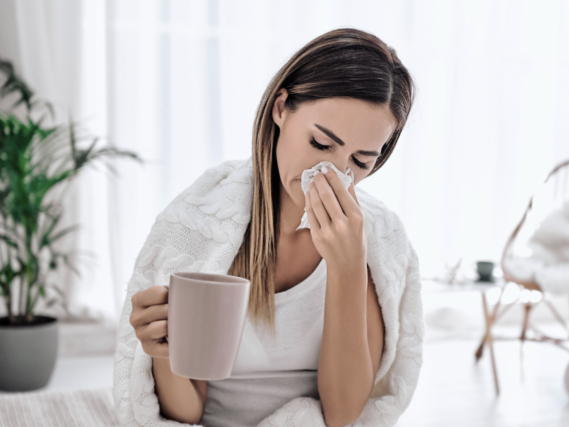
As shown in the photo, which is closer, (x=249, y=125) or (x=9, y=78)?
(x=9, y=78)

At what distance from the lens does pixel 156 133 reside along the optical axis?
3.00m

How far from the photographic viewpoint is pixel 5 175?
7.64 ft

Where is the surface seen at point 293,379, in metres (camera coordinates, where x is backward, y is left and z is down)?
(-1.03, -0.02, 0.31)

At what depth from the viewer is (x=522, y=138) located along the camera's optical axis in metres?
3.68

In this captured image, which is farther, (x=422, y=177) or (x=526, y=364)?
(x=422, y=177)

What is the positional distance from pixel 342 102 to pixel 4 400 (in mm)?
1146

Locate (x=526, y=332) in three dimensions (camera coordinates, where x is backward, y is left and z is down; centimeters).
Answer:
(-361, -162, 79)

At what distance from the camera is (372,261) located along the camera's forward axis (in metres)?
1.06

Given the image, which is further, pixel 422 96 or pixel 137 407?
pixel 422 96

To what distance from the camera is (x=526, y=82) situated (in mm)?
3659

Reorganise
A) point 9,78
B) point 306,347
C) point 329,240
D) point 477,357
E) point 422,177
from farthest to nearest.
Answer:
point 422,177
point 477,357
point 9,78
point 306,347
point 329,240

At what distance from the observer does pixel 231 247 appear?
3.16 feet

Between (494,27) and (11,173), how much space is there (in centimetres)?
300

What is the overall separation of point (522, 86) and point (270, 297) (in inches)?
128

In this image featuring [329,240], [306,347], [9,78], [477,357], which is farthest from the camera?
[477,357]

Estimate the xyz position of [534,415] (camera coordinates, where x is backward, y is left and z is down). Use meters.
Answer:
(-2.25, -1.04, 0.84)

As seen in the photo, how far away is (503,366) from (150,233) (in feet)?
8.23

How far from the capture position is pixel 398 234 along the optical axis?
1135 millimetres

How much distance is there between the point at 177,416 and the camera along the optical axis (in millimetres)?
896

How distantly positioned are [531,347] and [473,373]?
0.75 metres

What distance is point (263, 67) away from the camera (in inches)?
124

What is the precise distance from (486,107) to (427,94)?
17.5 inches
